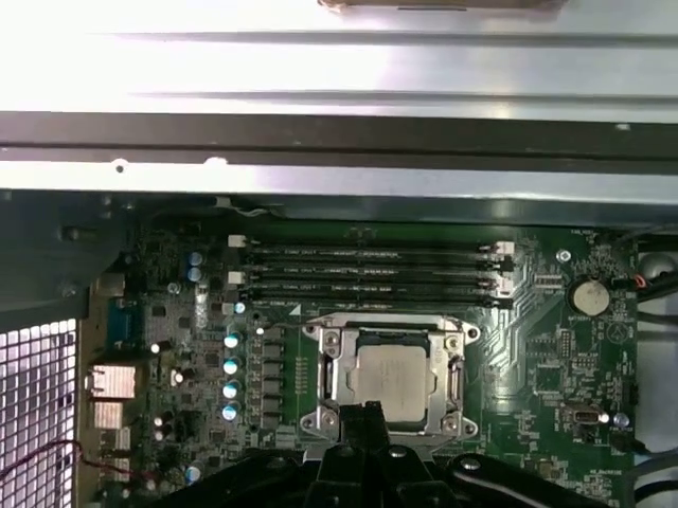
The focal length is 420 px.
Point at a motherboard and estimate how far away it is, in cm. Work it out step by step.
Location: (488, 336)
Endpoints: (134, 360), (635, 360)
Size in the image = 635 − 134 = 501 px
Actual size ≈ 28.5 cm
Depth = focal length × actual size ÷ size in the image = 420 × 28.5 ÷ 501 = 23.9 cm
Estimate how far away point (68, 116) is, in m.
0.10
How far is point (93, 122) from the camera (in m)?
0.10
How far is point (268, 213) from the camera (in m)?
0.24
